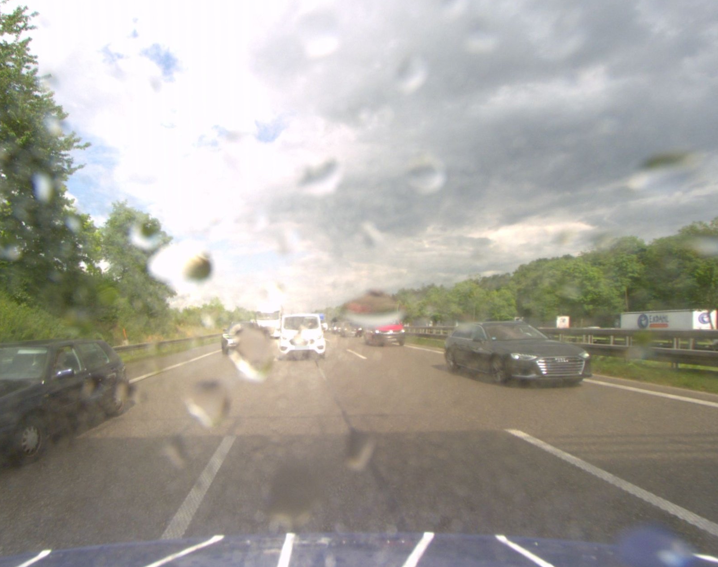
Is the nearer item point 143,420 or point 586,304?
point 143,420

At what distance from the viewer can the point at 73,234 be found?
22.7 m

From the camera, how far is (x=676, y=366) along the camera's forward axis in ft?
32.6

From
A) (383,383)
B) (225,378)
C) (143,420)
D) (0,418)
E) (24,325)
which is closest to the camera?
(0,418)

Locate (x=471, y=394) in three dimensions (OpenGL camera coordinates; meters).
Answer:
(2.34, -2.45, -9.24)

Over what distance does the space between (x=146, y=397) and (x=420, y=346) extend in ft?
62.1

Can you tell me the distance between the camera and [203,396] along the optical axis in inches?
354

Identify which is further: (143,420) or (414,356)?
(414,356)

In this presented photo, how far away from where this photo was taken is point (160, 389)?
988 centimetres

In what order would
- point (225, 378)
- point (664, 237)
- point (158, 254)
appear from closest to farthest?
1. point (225, 378)
2. point (158, 254)
3. point (664, 237)

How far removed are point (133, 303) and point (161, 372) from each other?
1988 cm

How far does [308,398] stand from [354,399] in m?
1.01

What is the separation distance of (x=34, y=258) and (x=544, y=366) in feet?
82.8

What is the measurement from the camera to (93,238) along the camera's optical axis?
28058 mm

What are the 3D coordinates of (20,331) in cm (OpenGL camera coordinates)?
(-1401, -191, -1464)

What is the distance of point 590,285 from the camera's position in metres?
57.6

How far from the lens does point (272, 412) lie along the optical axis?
23.9ft

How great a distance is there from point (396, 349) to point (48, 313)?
1916cm

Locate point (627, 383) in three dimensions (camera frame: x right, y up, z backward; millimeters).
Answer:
(6045, -2400, -10468)

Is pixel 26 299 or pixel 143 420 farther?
pixel 26 299

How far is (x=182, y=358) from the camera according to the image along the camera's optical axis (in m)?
19.6

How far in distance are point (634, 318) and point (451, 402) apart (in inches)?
2918

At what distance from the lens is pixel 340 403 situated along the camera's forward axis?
818cm
